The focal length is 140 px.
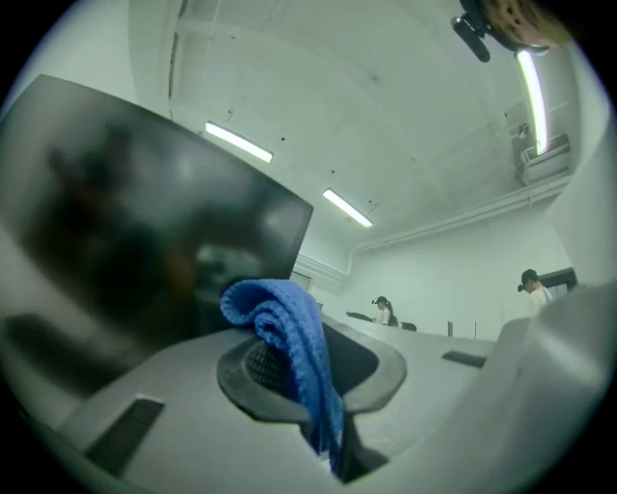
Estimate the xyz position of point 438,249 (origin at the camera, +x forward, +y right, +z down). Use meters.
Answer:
(2.211, 2.483, 0.093)

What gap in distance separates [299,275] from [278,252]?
374.5 cm

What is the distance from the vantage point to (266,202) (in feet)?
0.357

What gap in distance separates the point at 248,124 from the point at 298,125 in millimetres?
897

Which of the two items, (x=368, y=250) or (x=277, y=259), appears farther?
(x=368, y=250)

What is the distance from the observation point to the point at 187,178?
7.8 centimetres

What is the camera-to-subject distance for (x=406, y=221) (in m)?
3.039

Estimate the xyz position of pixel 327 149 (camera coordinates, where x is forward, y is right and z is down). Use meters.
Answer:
(2.176, 0.339, -1.604)

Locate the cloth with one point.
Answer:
(284,324)

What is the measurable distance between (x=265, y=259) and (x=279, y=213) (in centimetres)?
3.8

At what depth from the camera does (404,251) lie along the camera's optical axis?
280.8cm

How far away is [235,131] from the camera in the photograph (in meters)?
2.104

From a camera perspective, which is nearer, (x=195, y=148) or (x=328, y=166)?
(x=195, y=148)

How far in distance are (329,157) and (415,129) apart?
1.440 m

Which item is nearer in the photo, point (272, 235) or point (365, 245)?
point (272, 235)

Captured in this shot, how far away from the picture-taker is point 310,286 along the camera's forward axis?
12.154ft

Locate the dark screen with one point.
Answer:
[126, 232]

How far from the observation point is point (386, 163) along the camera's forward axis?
208.2cm

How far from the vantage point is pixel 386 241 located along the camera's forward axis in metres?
3.087
